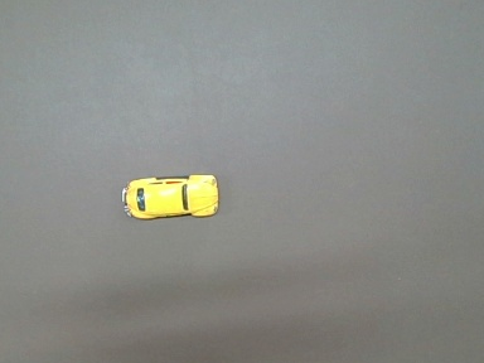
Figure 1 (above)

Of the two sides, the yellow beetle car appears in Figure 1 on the left.
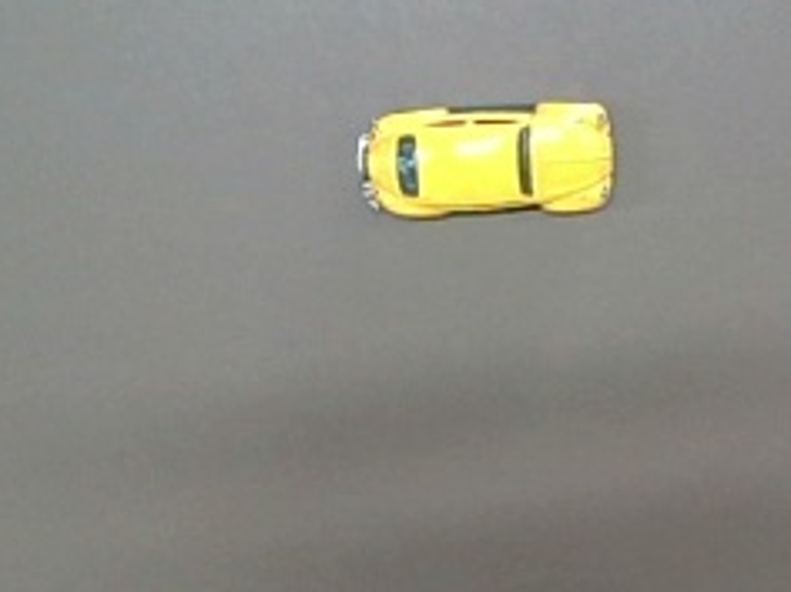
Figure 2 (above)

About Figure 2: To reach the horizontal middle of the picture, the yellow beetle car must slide left.
